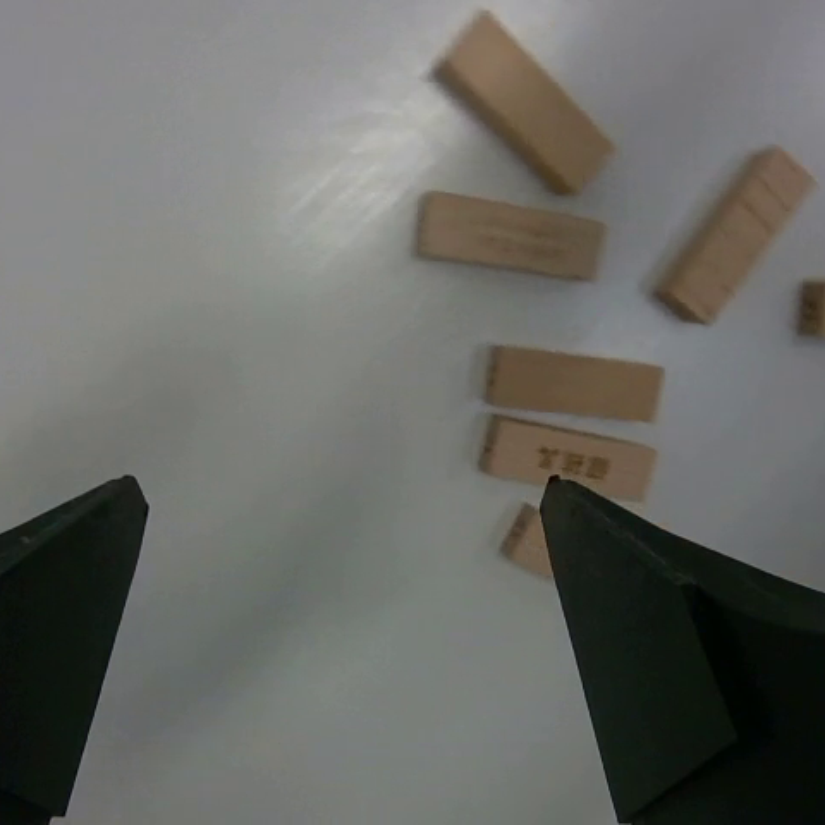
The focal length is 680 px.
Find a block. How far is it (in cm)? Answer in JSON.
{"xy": [487, 67], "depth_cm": 25.7}
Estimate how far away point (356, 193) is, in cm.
27.2
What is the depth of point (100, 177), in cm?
25.8
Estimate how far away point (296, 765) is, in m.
0.315
